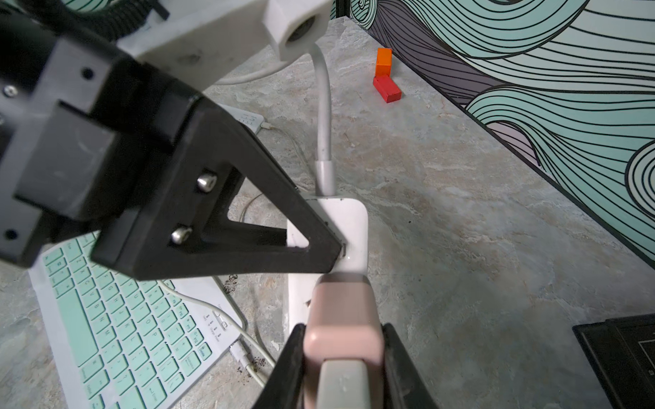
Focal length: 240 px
Q1. Tell me the distance between the mint keyboard at pixel (130, 323) and the spot at pixel (526, 33).
A1. 60.7 cm

Q2. Relative to the camera, is the spot at pixel (445, 299) nearer than the strip at pixel (346, 225)? Return a boolean.
A2. false

Q3. depth of the mint keyboard at pixel (130, 323)
A3. 27.4 cm

Q4. Between the spot at pixel (526, 33) and the pink plug at pixel (341, 300), which is nearer the lens?
A4. the pink plug at pixel (341, 300)

Q5. How far is the spot at pixel (562, 37) from where the picture was taken?
A5. 29.3 cm

Q6. Measure the straight-line distance from the strip at pixel (346, 225) to the pink plug at pixel (341, 300).
A6. 3.7 cm

